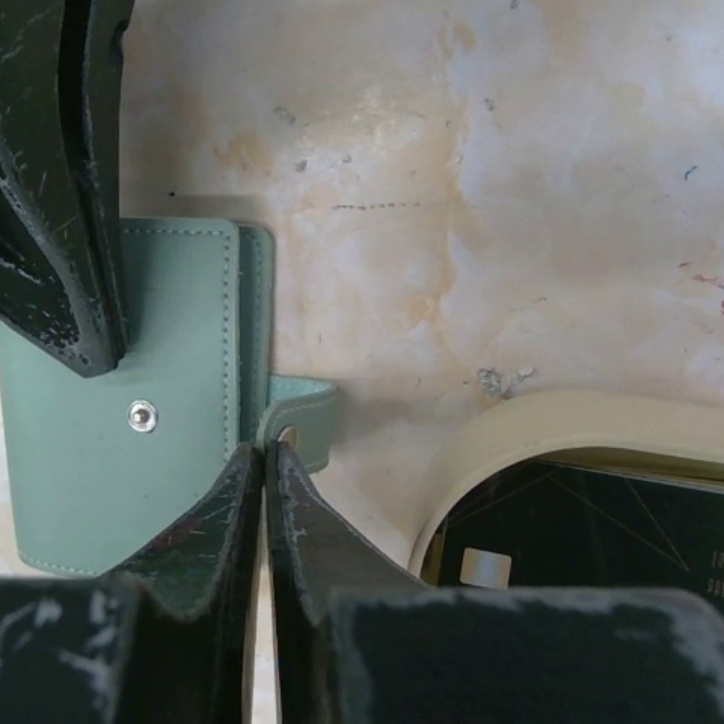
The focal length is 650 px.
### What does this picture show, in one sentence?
It shows worn dark gripper jaws over a light green snap-strap wallet, beside a cream-rimmed container holding something dark and flat.

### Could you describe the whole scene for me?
Dark, scuffed gripper jaws reach in from the left and bottom edges, with the tips of the lower pair meeting near the strap of a pale green wallet-like case. The case has stitched edges and a metal snap, and its strap sticks out to the right. At the lower right is a cream-rimmed container with a dark, card-like item inside, all on a stained, mottled surface.

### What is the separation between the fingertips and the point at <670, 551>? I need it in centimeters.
approximately 9 centimetres

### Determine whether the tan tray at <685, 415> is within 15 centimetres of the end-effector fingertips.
yes

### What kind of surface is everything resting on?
A mottled, stained beige and greyish surface

